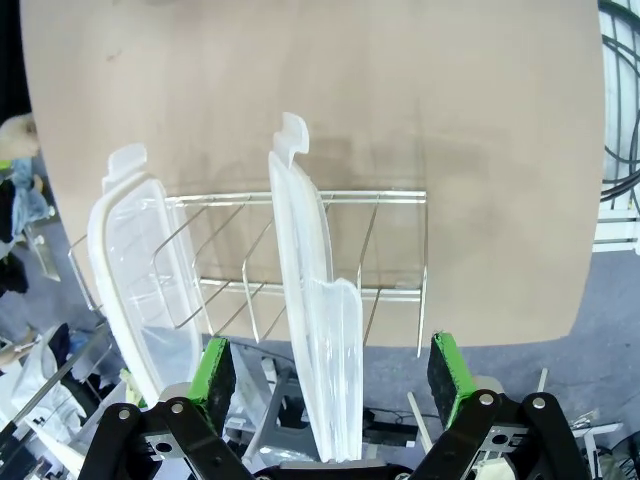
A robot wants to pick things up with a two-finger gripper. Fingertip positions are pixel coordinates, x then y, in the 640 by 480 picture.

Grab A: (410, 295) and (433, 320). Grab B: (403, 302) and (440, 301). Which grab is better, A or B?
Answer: B

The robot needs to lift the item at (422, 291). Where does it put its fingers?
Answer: [[402, 307], [441, 309]]

